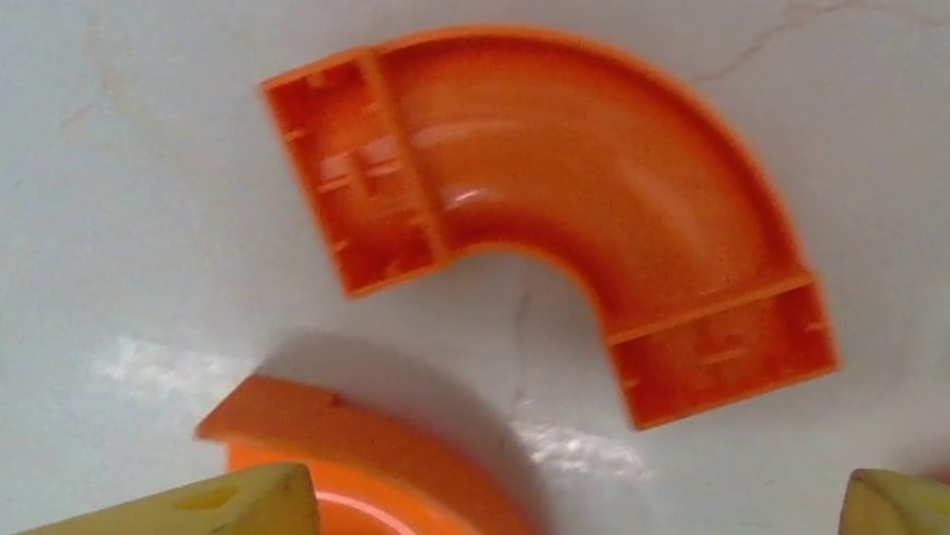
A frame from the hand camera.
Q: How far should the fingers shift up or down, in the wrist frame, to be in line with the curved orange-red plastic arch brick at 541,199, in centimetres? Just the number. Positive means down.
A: -3
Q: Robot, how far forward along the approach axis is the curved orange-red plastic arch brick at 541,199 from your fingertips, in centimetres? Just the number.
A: 3
